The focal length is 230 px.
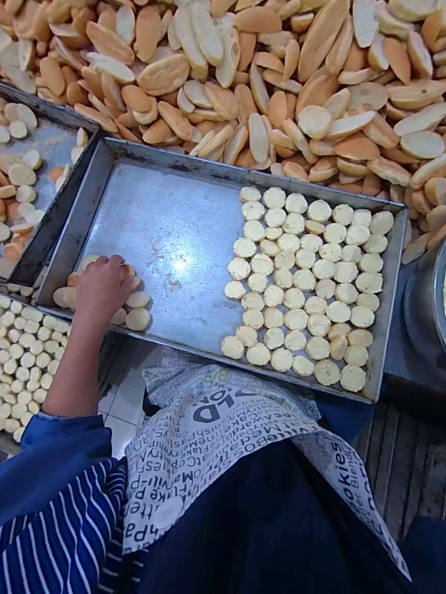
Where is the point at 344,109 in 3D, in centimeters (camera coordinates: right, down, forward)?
(21.5, -33.2, 41.4)

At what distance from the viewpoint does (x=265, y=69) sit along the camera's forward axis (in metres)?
0.434

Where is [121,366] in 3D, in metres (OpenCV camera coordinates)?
(-0.446, 0.302, 1.023)

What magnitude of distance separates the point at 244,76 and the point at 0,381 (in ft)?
3.255

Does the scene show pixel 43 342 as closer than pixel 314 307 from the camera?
No

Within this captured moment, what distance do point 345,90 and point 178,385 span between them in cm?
59.2

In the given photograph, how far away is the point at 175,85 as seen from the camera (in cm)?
43.0

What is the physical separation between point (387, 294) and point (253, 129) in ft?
1.305

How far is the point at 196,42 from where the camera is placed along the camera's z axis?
0.400 m

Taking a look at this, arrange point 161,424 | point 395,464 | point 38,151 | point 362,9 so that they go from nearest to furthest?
point 161,424 < point 362,9 < point 38,151 < point 395,464

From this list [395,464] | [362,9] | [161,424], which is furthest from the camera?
[395,464]

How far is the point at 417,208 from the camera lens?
0.441 meters

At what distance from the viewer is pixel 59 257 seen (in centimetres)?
44.8

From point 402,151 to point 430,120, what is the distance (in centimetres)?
7.3

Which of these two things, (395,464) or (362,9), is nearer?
(362,9)

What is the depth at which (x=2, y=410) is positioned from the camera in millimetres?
678

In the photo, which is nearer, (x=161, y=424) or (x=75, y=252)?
(x=161, y=424)

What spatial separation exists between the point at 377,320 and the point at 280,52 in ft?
1.691

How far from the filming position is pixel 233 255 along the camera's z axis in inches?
18.96

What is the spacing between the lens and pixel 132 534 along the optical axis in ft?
0.481

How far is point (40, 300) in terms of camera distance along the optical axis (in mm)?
430

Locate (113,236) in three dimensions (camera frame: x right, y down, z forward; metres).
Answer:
(-0.231, -0.128, 0.495)

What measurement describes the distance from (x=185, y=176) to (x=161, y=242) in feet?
0.524
